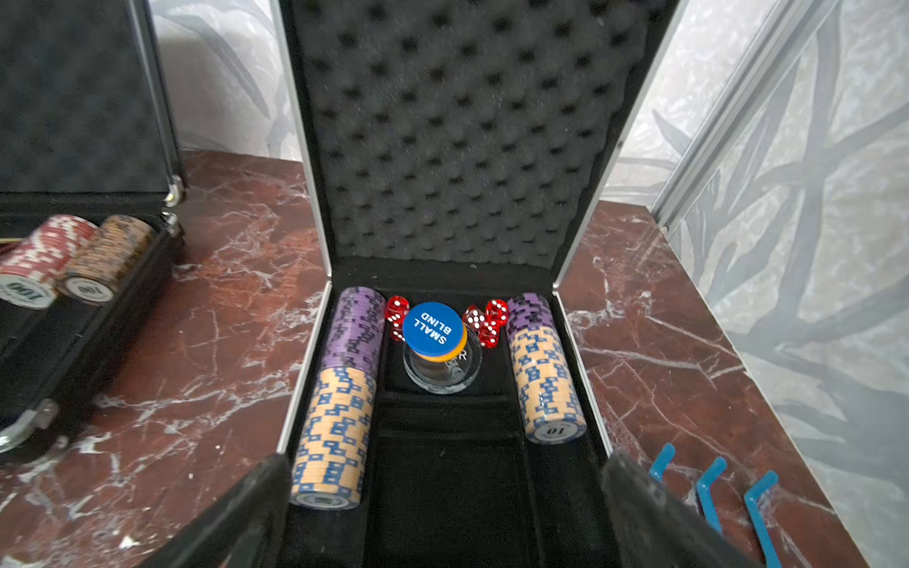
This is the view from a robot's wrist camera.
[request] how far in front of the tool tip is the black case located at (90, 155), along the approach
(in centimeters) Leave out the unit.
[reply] 25.8
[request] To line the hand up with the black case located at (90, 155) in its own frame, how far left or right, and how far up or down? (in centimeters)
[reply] 34.0 to the left, then 5.7 up
